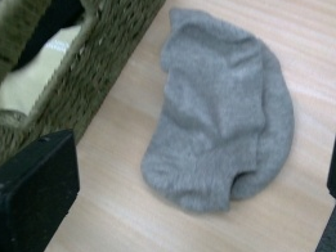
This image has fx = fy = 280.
the grey sock at (223, 115) depth from viewpoint:
20 cm
max dimension of the grey sock at (223, 115):
14 cm
viewer distance to the table at (317, 27):
22 cm
the grey sock at (223, 115) span across:
10 cm
